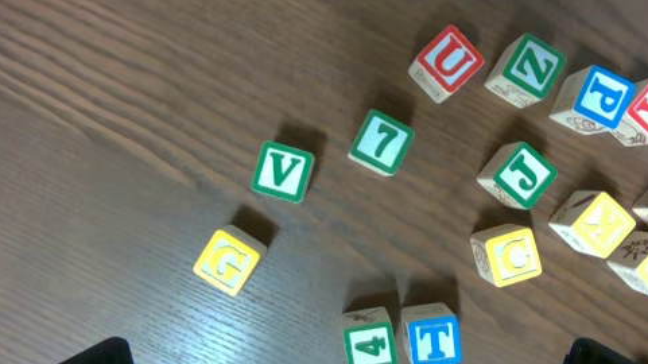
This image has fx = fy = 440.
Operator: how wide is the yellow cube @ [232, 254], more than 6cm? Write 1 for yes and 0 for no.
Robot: 0
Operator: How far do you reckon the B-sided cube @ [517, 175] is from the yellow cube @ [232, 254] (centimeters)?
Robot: Looks like 17.5cm.
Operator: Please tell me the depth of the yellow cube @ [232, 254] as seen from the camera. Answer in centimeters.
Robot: About 25.6cm from the camera.
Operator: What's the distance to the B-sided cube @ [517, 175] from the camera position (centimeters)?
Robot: Close to 25.9cm.
